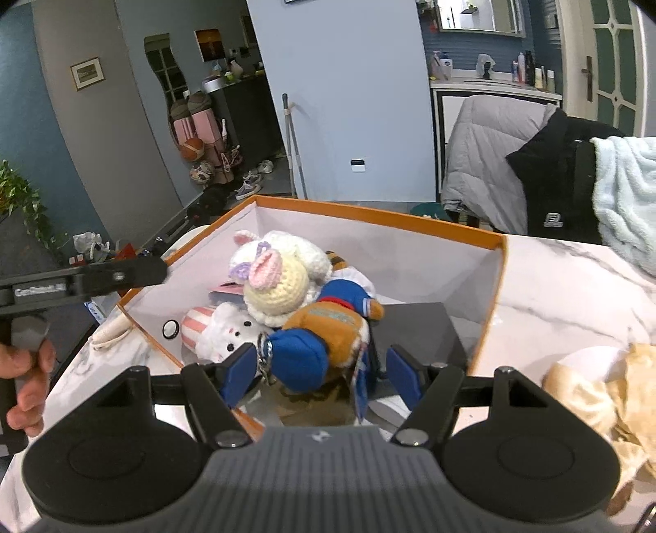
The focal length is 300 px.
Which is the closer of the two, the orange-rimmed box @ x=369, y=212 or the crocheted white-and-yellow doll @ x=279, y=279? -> the crocheted white-and-yellow doll
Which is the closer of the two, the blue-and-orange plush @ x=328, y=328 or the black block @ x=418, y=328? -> the blue-and-orange plush
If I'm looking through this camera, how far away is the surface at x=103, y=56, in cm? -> 138.3 cm
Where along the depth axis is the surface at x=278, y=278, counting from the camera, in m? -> 0.230 m
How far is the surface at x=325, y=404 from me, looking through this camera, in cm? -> 19.7 cm
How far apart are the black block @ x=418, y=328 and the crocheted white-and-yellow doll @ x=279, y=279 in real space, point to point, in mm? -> 117 mm
